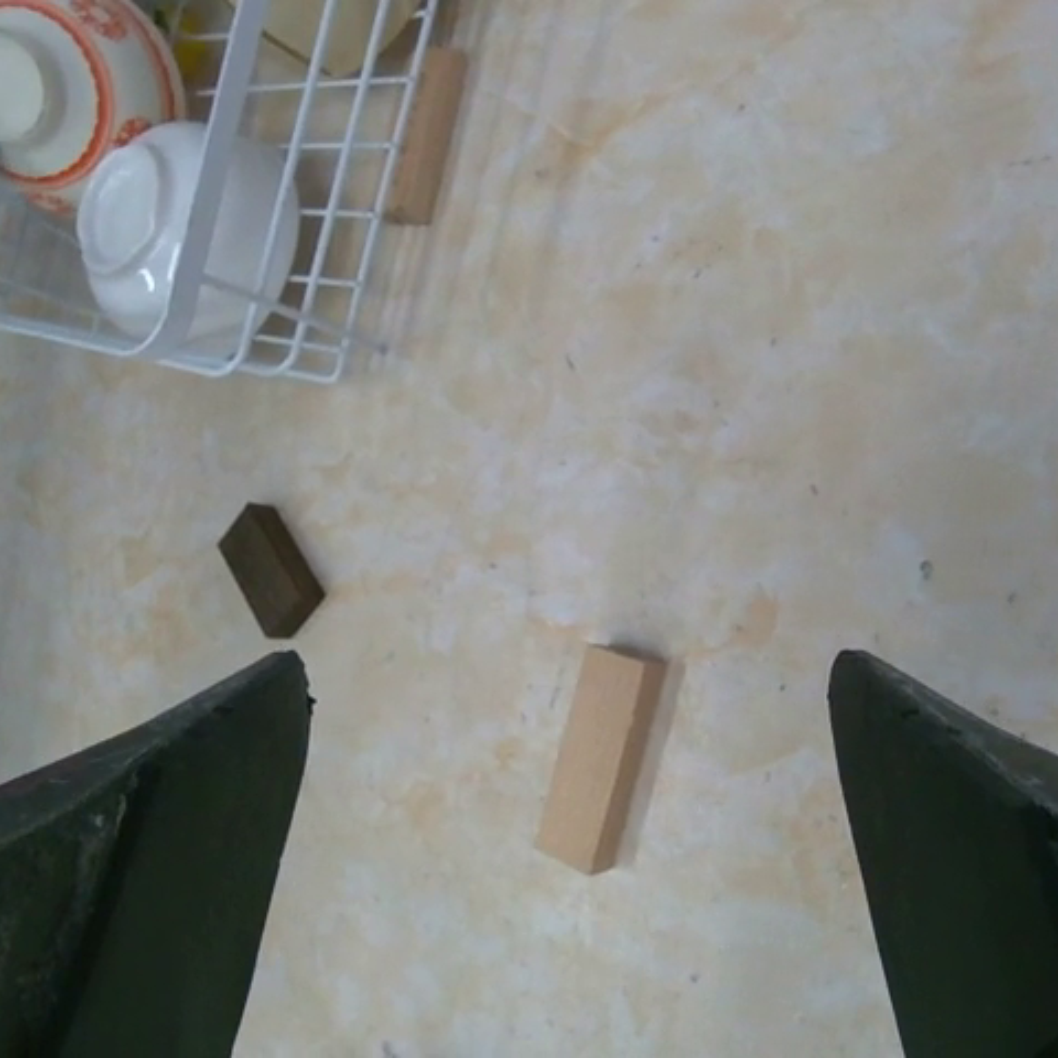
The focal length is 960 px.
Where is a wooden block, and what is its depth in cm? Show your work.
Location: (622, 682)
Opposite edges: (572, 864), (627, 655)
Size in the image = sqrt((627 - 572)^2 + (864 - 655)^2) = 216 px
Real size ≈ 7.4 cm
Distance = focal length * real size / size in the image = 960 * 7.4 / 216 = 32.9 cm
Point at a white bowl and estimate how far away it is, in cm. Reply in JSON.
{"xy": [142, 188], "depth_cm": 40.2}
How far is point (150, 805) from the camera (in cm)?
9.3
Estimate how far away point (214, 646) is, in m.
0.46
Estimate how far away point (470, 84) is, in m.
0.42
